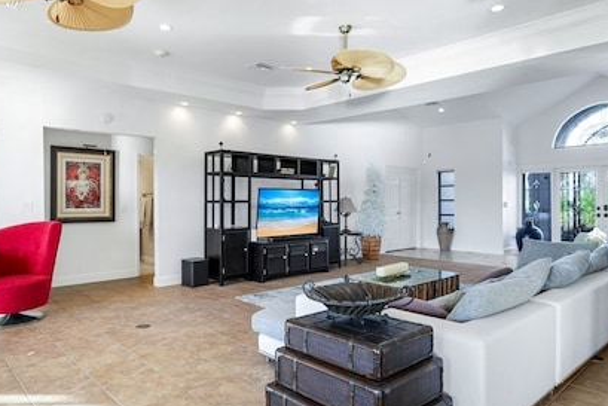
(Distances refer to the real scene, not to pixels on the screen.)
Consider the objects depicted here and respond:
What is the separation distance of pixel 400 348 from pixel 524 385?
101 centimetres

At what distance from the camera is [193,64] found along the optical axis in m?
5.31

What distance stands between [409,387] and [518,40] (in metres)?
4.13

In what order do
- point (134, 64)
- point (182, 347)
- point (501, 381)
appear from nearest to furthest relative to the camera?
point (501, 381), point (182, 347), point (134, 64)

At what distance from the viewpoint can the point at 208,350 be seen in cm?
347

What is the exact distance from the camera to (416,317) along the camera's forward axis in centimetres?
234

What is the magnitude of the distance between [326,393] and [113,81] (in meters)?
4.57

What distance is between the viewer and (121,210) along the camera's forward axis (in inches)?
254

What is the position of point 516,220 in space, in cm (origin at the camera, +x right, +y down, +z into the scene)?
(499, 43, 1058)

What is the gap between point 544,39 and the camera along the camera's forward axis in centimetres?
449

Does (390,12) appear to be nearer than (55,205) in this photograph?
Yes

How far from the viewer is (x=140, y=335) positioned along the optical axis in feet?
12.4

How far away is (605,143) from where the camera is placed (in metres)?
9.43

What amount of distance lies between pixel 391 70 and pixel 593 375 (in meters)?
2.99

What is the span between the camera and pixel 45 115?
505 centimetres

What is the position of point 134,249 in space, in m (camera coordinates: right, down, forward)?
(-2.76, 0.75, 6.64)

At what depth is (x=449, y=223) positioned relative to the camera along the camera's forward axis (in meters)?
10.6

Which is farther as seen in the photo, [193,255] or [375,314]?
[193,255]

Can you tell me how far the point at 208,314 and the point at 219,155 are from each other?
2.88m

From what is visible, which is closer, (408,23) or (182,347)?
(182,347)

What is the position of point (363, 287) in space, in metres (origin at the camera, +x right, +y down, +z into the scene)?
(0.29, 0.44, 2.20)

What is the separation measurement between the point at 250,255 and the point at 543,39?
14.8 ft

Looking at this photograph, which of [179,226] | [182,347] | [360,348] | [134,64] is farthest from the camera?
[179,226]
